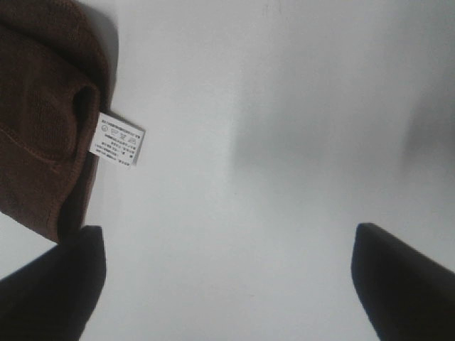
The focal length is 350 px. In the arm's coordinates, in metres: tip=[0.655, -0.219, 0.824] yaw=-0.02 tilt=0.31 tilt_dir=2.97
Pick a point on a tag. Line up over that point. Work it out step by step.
Tag: pixel (116, 142)
Where the gripper would land: (269, 172)
Error right in the picture ~ -0.093 m
Error up in the picture ~ 0.008 m
Picture right, in the arm's axes = (cos(yaw), sin(yaw)) = (cos(-0.02), sin(-0.02)) = (1.000, -0.020)
Picture up, in the arm's axes = (-sin(yaw), cos(yaw)) = (0.020, 1.000)
Move = error right * picture right + error up * picture up = -0.093 * (1.000, -0.020) + 0.008 * (0.020, 1.000) = (-0.093, 0.010) m
New position = tip + move = (0.655, -0.219) + (-0.093, 0.010) = (0.562, -0.209) m
Distance to move = sqrt((-0.093)**2 + 0.010**2) = 0.094 m
Lined up before moving (within 0.02 m)? 0.094 >= 0.02, so no
